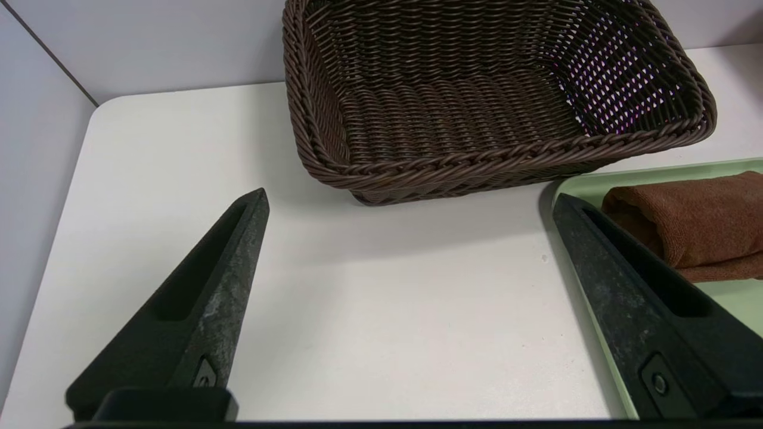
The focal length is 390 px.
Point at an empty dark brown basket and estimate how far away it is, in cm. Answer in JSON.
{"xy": [477, 95], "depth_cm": 38.7}
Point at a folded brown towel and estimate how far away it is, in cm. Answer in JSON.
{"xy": [697, 221], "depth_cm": 26.5}
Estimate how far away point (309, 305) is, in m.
0.297
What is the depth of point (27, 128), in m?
0.314
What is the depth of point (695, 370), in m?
0.067
